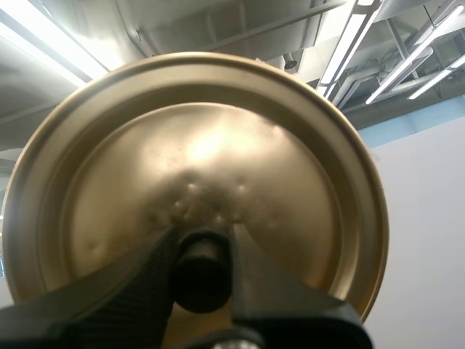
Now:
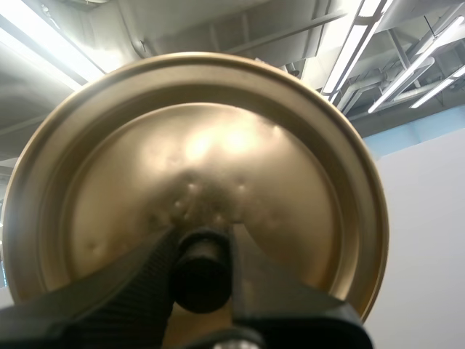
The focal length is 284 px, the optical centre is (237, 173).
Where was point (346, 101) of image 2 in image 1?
[344, 92]
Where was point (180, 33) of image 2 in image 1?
[176, 22]
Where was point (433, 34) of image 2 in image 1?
[432, 24]
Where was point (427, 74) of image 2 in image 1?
[425, 65]
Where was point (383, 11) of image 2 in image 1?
[382, 0]
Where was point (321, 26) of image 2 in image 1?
[319, 15]
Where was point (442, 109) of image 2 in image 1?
[439, 100]
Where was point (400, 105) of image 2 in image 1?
[398, 96]
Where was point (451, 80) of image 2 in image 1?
[449, 71]
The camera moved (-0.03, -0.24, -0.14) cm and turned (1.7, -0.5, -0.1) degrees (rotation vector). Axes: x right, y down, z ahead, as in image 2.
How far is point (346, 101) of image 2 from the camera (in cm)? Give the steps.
In image 1: (344, 92)
Lens distortion: small
Without the rotation = (344, 92) rotated by (-1.7, 0.5, 0.1) degrees = (346, 101)
Disparity in x = 346 - 346 = 0 px, too small to triangulate
Estimated depth ≈ 373.3 cm
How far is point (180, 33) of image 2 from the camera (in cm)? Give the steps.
In image 1: (176, 22)
Lens distortion: small
Without the rotation = (176, 22) rotated by (-1.7, 0.5, 0.1) degrees = (180, 33)
Disparity in x = 180 - 180 = 0 px, too small to triangulate
Estimated depth ≈ 187.4 cm
